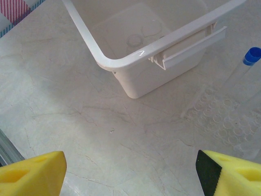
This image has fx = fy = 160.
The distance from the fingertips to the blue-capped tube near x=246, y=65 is 19.8cm.
